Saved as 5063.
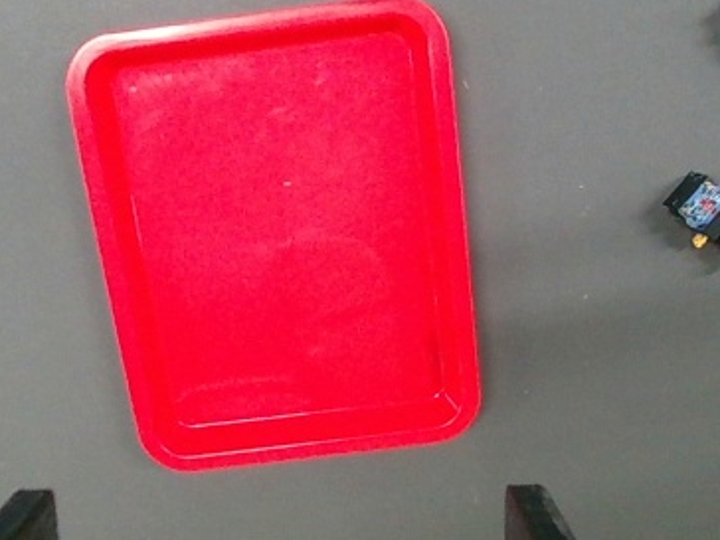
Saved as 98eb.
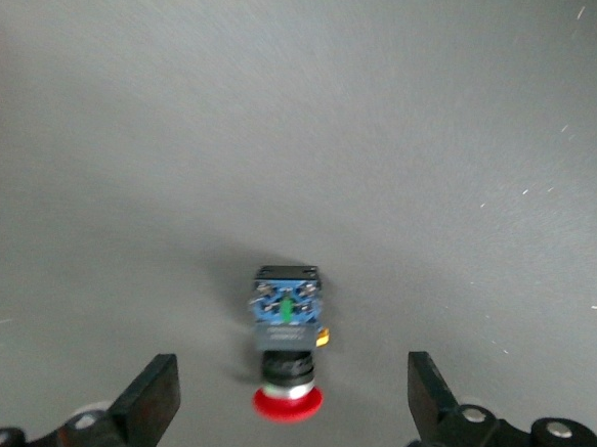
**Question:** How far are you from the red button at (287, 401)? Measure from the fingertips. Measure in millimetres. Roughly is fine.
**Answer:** 59

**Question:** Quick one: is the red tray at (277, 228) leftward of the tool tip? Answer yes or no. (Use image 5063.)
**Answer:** yes

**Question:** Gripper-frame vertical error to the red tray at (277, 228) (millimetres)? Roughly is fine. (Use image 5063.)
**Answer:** 40 up

